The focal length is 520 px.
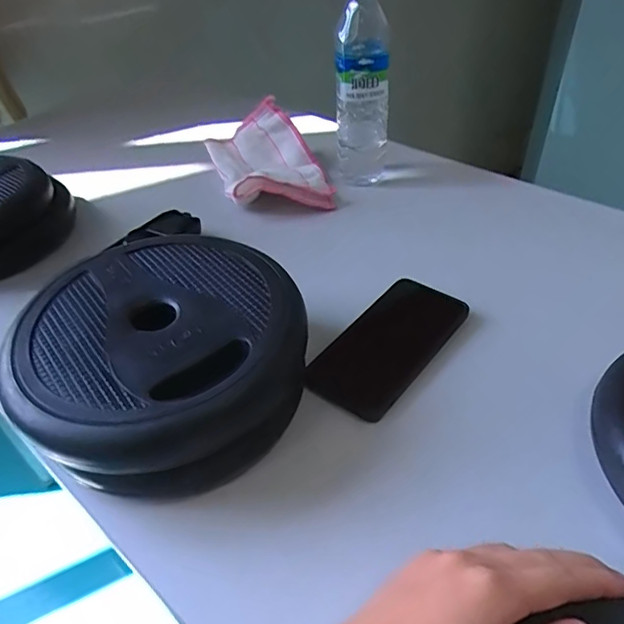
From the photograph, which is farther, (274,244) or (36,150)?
(36,150)

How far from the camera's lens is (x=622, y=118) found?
1264 millimetres

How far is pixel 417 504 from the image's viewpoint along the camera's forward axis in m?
0.36

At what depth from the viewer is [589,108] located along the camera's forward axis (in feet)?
4.21

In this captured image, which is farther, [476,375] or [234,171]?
[234,171]

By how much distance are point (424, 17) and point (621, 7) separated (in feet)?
1.61

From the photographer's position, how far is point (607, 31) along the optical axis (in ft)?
3.84

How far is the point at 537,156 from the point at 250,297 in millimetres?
1276

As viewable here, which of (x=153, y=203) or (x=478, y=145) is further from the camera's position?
(x=478, y=145)

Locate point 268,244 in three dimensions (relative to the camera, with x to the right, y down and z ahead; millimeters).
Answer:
(-51, -80, 622)

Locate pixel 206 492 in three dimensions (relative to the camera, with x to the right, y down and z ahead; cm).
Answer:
(-7.0, 12.0, 34.7)

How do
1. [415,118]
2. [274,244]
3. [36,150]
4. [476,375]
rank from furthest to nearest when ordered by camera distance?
[415,118]
[36,150]
[274,244]
[476,375]

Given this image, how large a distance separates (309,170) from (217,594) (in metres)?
0.50

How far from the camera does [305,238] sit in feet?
2.02

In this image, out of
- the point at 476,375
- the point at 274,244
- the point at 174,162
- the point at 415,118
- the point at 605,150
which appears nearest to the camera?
the point at 476,375

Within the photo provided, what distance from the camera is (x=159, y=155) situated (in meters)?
0.75

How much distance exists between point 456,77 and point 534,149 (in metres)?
0.32

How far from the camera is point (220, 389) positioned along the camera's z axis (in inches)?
12.42

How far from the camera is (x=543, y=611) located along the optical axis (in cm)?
24.0

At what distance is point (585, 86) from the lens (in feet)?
4.12

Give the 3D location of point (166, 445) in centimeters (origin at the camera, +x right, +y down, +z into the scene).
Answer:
(-8.5, 7.8, 30.4)

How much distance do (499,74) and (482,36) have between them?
0.12m

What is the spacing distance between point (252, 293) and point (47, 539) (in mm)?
1077
